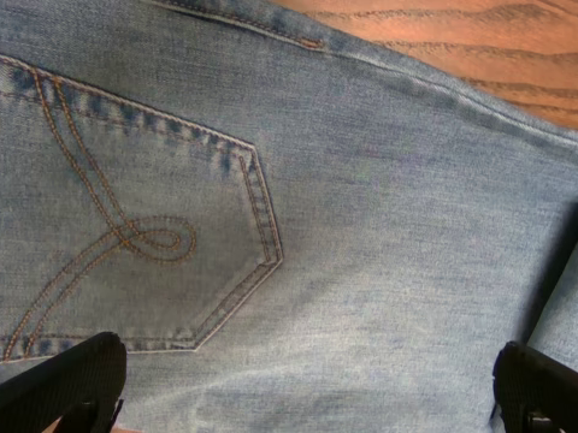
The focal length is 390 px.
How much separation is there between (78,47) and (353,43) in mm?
119

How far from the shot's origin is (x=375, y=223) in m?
0.207

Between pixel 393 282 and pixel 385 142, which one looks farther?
pixel 393 282

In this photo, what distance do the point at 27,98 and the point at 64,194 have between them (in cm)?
4.4

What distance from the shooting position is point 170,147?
0.187m

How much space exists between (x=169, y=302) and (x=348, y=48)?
0.157 m

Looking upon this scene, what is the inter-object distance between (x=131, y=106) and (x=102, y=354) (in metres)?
0.124

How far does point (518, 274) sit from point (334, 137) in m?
0.140

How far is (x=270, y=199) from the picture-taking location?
0.198m

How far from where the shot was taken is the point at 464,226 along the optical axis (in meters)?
0.211

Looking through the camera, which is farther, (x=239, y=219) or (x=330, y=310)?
(x=330, y=310)

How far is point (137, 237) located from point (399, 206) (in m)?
0.134

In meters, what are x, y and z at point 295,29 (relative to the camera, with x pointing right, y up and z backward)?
(0.003, 0.083, -0.174)

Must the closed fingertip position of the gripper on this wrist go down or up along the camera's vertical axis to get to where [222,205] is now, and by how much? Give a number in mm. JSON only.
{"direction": "up", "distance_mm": 40}

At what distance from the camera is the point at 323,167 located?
19.5 centimetres

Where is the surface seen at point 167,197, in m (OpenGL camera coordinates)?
(-0.058, 0.009, -0.194)

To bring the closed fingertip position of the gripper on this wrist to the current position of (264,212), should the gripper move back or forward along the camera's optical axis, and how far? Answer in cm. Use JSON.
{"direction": "forward", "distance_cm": 10.5}

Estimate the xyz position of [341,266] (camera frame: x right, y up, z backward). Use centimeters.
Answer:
(2.9, -2.7, -21.3)

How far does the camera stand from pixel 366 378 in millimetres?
240

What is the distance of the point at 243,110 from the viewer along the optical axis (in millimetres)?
183

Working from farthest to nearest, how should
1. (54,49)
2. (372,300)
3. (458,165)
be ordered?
(372,300), (458,165), (54,49)

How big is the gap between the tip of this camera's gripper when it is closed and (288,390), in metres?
0.160

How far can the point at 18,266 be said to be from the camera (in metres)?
0.200

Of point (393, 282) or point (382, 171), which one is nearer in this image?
point (382, 171)

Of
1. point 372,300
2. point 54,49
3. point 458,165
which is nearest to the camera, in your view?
point 54,49

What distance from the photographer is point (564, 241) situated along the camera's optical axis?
0.721 feet

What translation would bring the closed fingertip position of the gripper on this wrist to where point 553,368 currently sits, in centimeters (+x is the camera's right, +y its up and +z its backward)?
(4.7, 0.4, 2.2)
